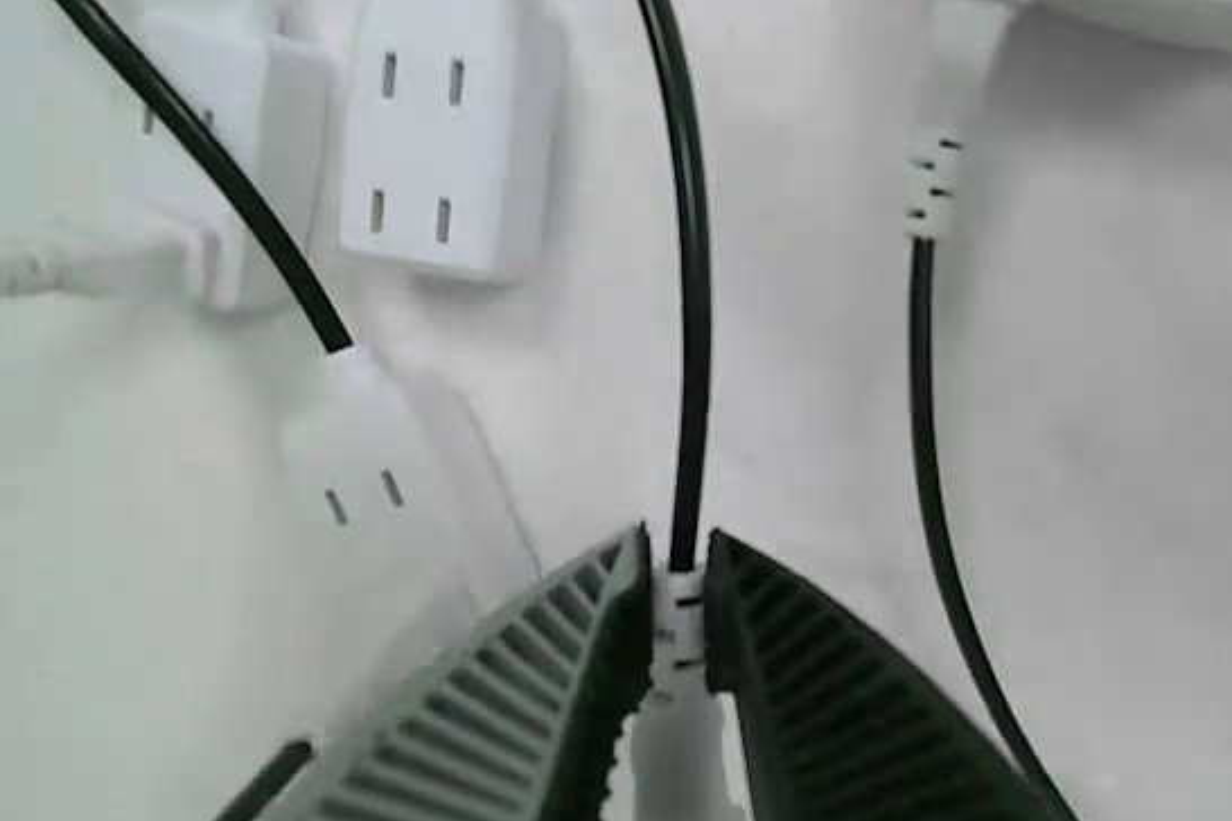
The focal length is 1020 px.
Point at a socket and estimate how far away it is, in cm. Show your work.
Pixel: (443, 120)
Edges: (352, 91), (554, 114)
Size in pixels = sqrt((554 - 352)^2 + (114 - 91)^2) = 203 px
Physical size ≈ 3.0 cm
Depth = focal length * physical size / size in pixels = 1020 * 3.0 / 203 = 15.1 cm
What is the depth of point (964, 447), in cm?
15.3
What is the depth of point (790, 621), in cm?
11.2
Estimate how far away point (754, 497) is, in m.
0.162
